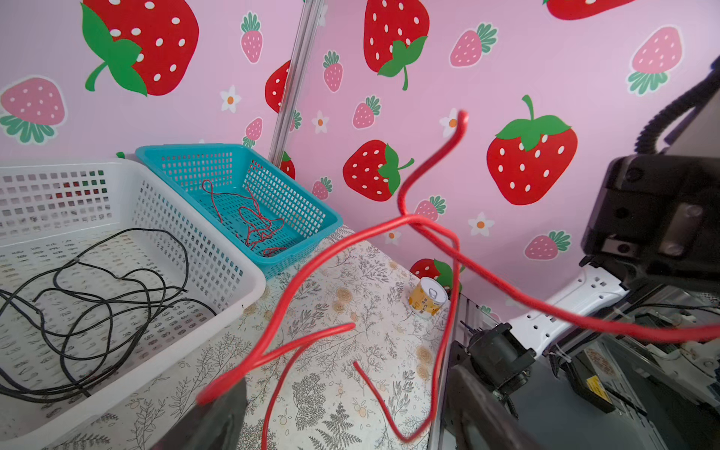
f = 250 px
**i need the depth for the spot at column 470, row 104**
Roughly 23.6 in.

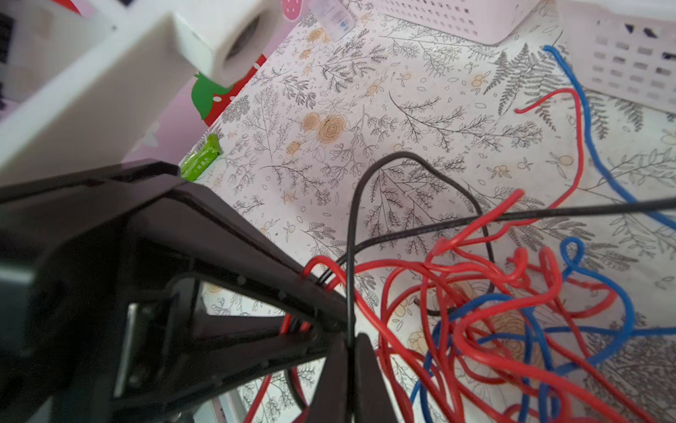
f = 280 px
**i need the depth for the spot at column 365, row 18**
Roughly 15.2 in.

